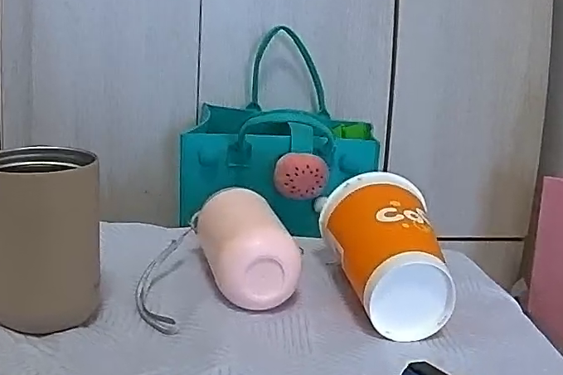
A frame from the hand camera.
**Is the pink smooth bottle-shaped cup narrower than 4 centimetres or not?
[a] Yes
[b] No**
b

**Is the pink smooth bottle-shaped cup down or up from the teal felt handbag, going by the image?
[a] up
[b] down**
b

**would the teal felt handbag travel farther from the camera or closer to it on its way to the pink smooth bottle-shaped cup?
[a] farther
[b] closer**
b

